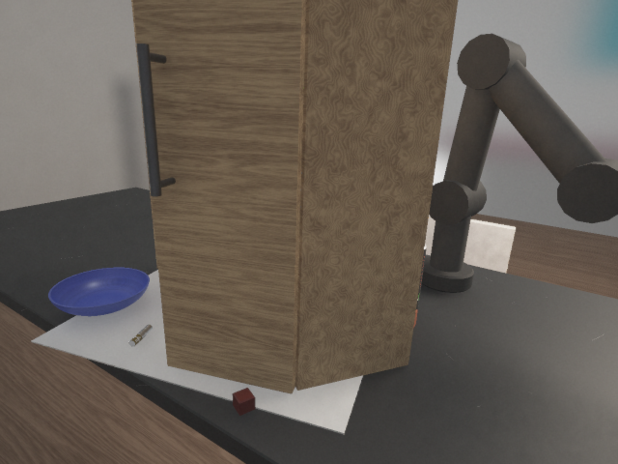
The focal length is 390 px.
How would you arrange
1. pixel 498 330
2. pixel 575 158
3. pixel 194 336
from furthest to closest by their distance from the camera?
pixel 498 330
pixel 575 158
pixel 194 336

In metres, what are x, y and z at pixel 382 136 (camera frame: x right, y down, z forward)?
(0.079, -0.102, 0.422)

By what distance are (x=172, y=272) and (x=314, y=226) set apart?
18.3 centimetres

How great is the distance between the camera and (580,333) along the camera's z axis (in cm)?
63.8

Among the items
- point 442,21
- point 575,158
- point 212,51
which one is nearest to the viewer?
point 212,51

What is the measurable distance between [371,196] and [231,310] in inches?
8.27

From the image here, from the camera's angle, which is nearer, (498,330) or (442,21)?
(442,21)

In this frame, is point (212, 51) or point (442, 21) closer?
point (212, 51)

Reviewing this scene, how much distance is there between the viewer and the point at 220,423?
43.8cm

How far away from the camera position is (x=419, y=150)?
0.443 m

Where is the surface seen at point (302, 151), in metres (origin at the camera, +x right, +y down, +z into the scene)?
(-0.006, -0.082, 0.402)

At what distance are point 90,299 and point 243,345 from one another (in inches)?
14.20

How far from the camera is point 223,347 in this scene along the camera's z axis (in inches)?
19.11

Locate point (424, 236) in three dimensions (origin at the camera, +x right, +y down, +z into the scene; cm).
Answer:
(14.2, 0.5, 48.4)

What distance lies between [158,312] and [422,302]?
0.462m

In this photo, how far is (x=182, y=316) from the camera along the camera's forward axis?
0.488m

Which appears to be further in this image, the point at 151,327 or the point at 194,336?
the point at 151,327

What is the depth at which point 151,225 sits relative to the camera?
1.087m

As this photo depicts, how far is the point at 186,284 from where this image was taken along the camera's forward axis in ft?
1.547

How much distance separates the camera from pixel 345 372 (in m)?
0.507

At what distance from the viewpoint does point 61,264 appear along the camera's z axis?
0.825 m

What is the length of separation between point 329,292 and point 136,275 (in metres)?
0.427

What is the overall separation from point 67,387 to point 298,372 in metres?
1.692
